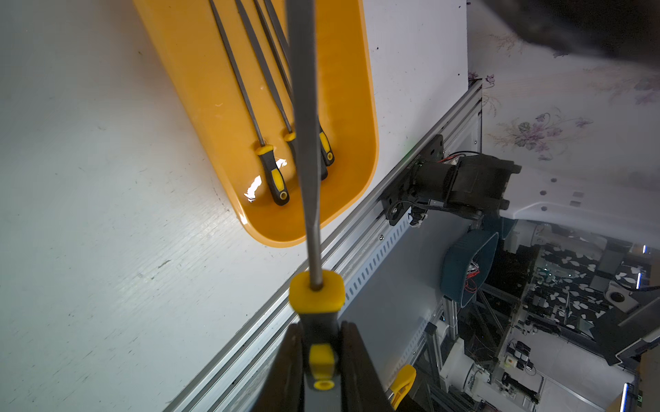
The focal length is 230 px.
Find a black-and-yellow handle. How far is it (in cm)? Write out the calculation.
Location: (264, 152)
Opposite edges: (263, 146), (284, 204)
Size in pixels = sqrt((284 - 263)**2 + (204 - 146)**2) = 62 px
Actual size ~ 6.0 cm
Distance from the camera = focal length * actual size / size in pixels = 230 * 6.0 / 62 = 22.3 cm
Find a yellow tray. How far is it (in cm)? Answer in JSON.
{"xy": [179, 22], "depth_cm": 16.9}
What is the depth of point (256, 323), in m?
0.28
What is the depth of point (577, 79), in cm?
44.5
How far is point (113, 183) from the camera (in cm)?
16.7
